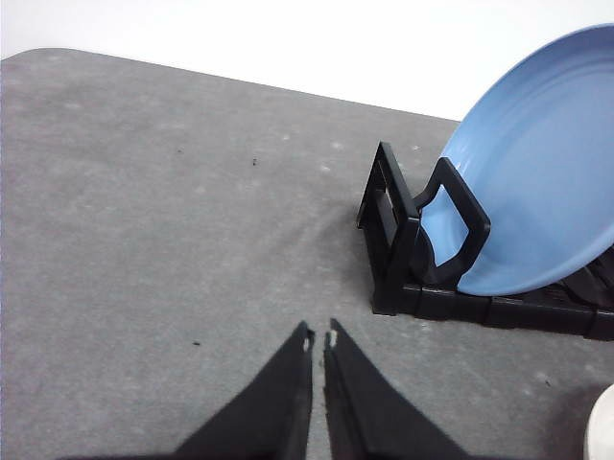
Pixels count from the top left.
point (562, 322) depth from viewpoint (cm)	32
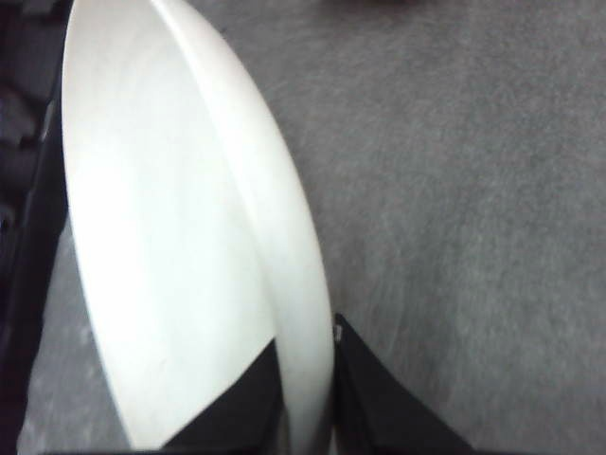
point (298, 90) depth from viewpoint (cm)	21
